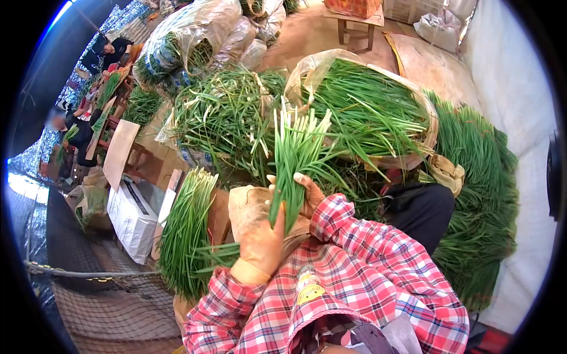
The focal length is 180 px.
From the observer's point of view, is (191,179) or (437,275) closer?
(437,275)

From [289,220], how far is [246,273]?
0.129 metres

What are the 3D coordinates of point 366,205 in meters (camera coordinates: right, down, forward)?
(0.321, 0.116, 0.660)

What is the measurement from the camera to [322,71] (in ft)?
1.917

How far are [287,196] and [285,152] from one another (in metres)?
0.096

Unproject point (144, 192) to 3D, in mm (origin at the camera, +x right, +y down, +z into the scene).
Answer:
(-1151, 130, 1144)

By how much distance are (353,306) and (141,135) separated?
6.408 feet

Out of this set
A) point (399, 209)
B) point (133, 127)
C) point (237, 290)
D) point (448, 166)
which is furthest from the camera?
point (133, 127)

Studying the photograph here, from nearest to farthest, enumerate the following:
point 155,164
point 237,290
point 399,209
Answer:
point 237,290, point 399,209, point 155,164

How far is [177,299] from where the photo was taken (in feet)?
1.759

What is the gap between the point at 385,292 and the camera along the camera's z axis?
0.554ft

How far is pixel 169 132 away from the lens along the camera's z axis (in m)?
0.642

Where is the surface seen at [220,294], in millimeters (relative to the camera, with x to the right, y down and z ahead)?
(-110, 199, 242)

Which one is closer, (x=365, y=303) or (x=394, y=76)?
(x=365, y=303)

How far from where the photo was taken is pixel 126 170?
1.054 m

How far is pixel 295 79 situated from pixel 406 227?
62.1 cm

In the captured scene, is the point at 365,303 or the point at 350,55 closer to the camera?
the point at 365,303

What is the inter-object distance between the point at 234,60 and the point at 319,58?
0.526 m

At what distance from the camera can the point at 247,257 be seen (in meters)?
0.300

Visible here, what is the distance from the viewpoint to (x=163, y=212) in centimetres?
66.0

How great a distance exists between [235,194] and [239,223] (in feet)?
0.258

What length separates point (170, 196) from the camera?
658 mm

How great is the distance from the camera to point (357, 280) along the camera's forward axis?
22.1 centimetres
